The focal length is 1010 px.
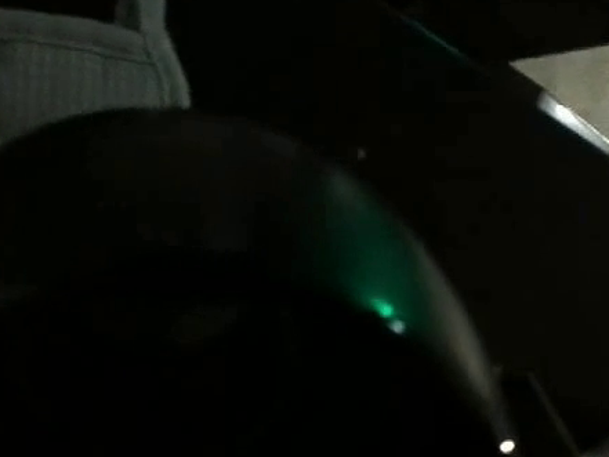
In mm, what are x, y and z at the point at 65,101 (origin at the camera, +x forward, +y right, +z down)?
(330, -77, -40)

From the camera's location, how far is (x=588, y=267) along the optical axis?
0.431m

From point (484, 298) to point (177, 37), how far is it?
0.526 feet

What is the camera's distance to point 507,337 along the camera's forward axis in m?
0.420

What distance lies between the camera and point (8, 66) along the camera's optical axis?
0.324m

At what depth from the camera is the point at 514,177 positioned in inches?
16.35

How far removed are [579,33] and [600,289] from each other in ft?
1.284

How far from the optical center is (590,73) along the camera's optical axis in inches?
50.80

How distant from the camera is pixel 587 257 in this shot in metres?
0.431

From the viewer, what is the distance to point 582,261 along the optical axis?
43.0 centimetres

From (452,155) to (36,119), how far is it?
163 mm

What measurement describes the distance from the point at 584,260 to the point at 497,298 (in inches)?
1.73

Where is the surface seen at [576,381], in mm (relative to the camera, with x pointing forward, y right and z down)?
(434, 117, 66)

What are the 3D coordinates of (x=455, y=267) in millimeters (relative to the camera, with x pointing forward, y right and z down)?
(408, 60, 16)

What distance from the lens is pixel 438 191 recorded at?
0.404 m

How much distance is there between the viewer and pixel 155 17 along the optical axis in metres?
0.346
